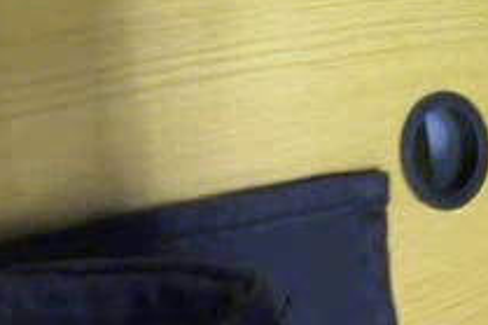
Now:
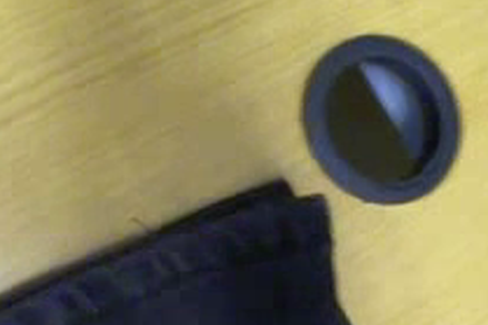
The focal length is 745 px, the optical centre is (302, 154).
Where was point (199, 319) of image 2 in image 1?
[303, 253]
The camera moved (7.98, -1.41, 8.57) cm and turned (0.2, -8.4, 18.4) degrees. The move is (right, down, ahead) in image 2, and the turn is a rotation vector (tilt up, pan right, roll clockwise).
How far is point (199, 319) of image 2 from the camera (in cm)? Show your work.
In image 1: (303, 253)
Lens distortion: too large to triangulate
Depth by eye ~ 18.7 cm
